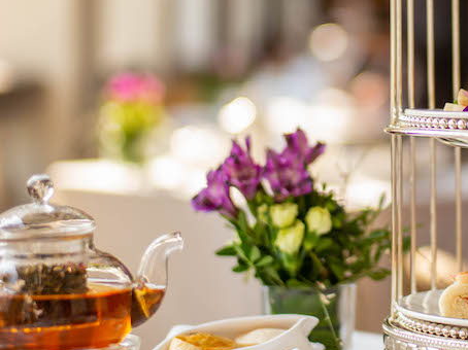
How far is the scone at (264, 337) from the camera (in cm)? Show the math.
Edge pixels: (234, 340), (288, 329)
Actual size ≈ 6.6 cm
Apparent size = √((288 − 234)² + (340 − 329)²) = 55 px
Focal length ≈ 1340 px
Distance = focal length × actual size / apparent size = 1340 × 6.6 / 55 = 160.8 cm
